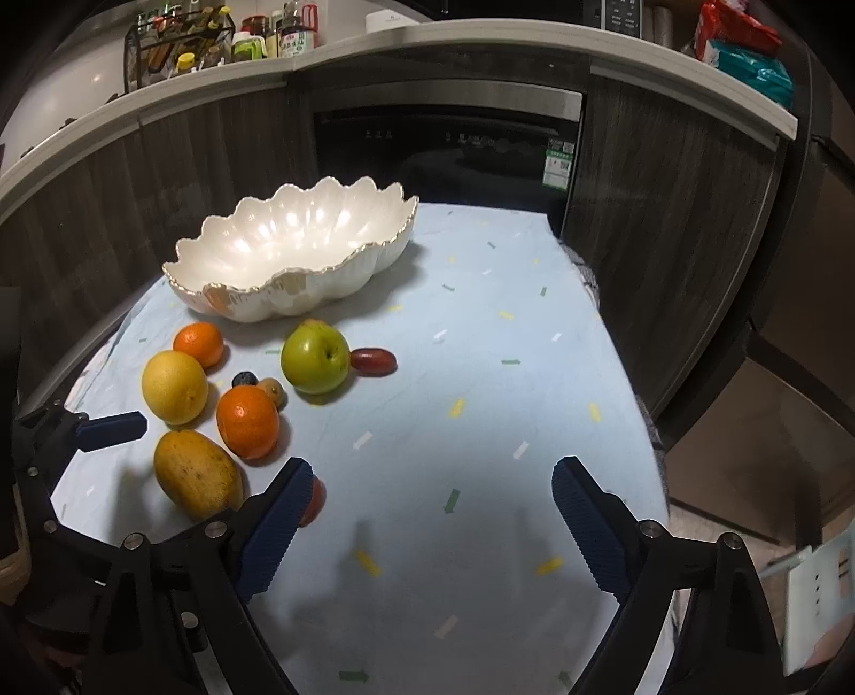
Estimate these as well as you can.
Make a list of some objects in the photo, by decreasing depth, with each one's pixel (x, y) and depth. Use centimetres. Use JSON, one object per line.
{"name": "white scalloped bowl", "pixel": [296, 250], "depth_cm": 37.1}
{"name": "orange fruit", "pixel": [203, 341], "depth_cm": 21.7}
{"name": "small brown fruit", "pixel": [272, 387], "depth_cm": 20.3}
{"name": "green apple", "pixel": [315, 360], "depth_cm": 19.6}
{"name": "yellow round fruit", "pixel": [175, 385], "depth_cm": 17.0}
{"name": "orange fruit", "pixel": [247, 419], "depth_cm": 16.3}
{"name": "yellow round fruit", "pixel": [197, 475], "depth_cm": 14.0}

